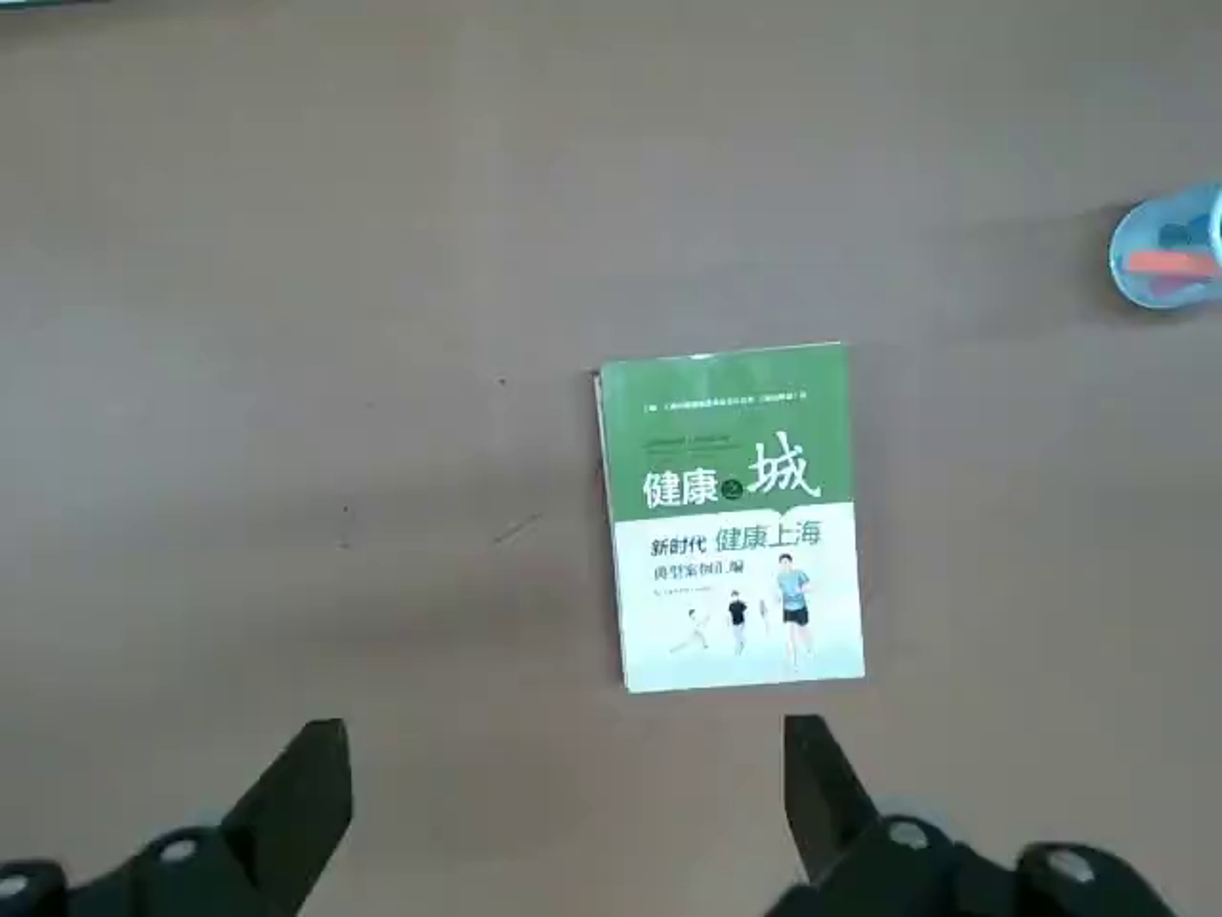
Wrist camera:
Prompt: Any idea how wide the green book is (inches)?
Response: roughly 6.9 inches

